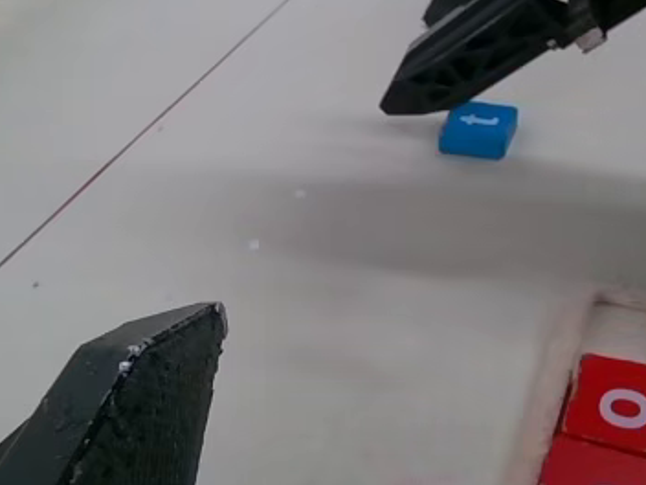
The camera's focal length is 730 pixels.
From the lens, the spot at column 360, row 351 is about 23.6 centimeters away.
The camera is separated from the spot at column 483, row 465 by 19.7 centimeters.
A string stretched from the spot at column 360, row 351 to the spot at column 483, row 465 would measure 5.8 centimeters.
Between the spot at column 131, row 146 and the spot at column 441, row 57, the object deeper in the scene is the spot at column 131, row 146.
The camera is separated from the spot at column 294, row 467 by 20.7 centimeters.
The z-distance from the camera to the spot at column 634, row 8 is 23.4 centimeters.
